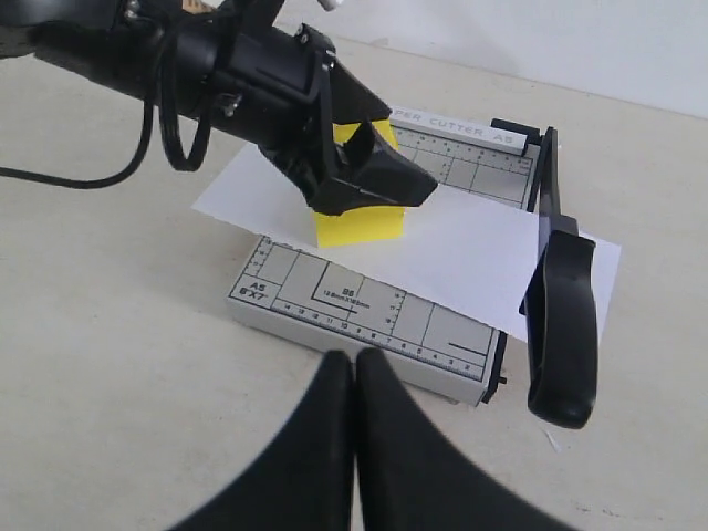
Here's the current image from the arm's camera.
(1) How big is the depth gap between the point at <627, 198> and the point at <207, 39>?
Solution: 199 mm
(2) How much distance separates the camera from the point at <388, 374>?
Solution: 102 mm
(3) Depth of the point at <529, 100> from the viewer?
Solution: 547 mm
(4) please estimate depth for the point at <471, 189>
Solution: 427 mm
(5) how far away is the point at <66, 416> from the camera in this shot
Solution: 356 mm
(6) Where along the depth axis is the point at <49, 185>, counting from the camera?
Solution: 484 mm
